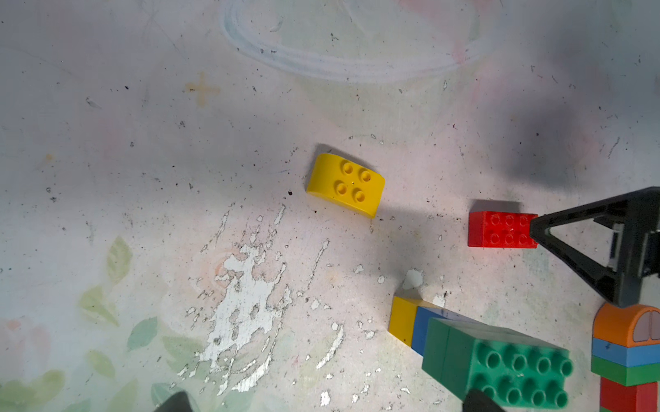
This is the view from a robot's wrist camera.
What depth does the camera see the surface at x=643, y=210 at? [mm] Close to 194 millimeters.
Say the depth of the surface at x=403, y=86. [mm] It's 264 millimeters away.
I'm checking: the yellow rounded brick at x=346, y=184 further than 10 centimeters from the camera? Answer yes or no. Yes
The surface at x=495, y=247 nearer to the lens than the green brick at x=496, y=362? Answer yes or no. No
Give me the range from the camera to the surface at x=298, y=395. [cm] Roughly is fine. I'd estimate 22 centimeters.
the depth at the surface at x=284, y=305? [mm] It's about 221 millimeters away.
